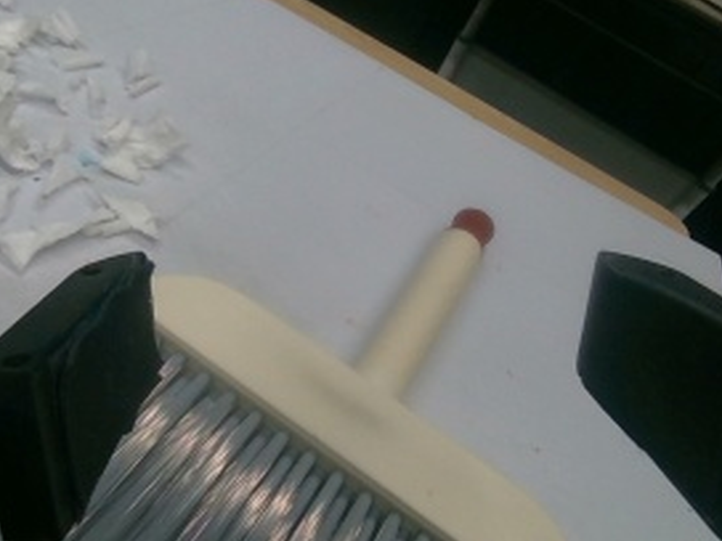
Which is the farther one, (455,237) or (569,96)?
(569,96)

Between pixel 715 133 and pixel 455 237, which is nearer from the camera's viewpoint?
pixel 455 237

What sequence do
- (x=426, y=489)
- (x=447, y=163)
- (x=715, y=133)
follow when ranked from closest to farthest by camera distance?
(x=426, y=489) → (x=447, y=163) → (x=715, y=133)

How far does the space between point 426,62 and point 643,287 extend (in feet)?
5.620

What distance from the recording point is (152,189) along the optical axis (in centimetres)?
24.2

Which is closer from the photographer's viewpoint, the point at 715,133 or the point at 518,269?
the point at 518,269

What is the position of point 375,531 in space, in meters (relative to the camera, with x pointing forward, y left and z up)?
(0.169, -0.004, -0.076)

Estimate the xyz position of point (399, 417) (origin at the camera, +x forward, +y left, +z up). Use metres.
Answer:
(0.189, -0.012, -0.048)

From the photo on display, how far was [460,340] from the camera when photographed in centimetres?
25.6

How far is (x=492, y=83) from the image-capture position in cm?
161.3

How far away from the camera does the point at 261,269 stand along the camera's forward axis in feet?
0.773

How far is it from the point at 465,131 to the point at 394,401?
27.1 centimetres

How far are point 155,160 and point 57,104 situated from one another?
5.2cm

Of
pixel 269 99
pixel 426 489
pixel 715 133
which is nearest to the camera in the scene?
pixel 426 489

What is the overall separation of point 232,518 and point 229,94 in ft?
0.781

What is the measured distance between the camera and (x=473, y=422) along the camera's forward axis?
22.6cm

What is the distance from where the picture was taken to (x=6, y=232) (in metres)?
0.195

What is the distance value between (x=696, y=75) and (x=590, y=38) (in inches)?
10.24

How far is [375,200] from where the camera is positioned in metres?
0.307

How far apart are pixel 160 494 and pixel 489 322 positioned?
0.558 ft

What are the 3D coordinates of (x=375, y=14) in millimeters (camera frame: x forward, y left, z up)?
(1714, -42, 762)

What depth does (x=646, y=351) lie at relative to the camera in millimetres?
87

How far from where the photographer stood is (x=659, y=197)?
1.608 meters
